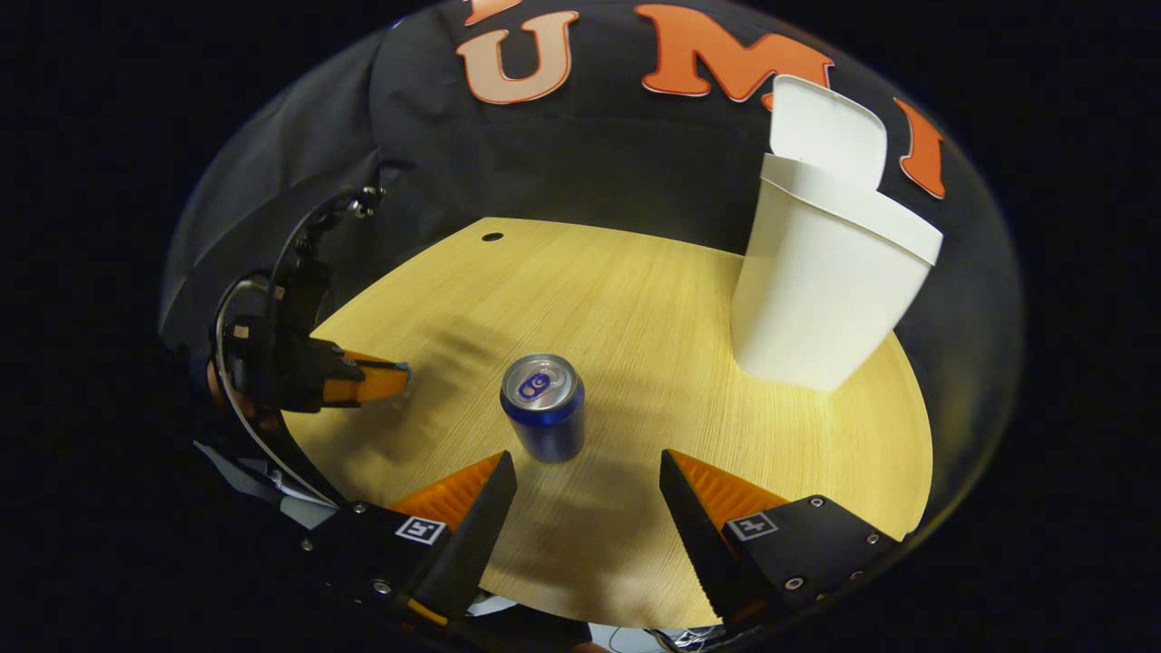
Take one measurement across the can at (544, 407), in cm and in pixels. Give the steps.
Physical size ≈ 5.0 cm
Edges: (502, 407), (582, 407)
Size in the image = 582 - 502 = 80 px
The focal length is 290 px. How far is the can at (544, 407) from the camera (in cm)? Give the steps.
Depth = focal length · physical size / size in the image = 290 · 5.0 / 80 = 18.1 cm
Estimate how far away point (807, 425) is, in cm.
25.3
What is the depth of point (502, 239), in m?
0.571
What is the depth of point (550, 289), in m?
0.436
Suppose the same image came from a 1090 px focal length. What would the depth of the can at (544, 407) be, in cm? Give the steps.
Depth = focal length · physical size / size in the image = 1090 · 5.0 / 80 = 68.1 cm
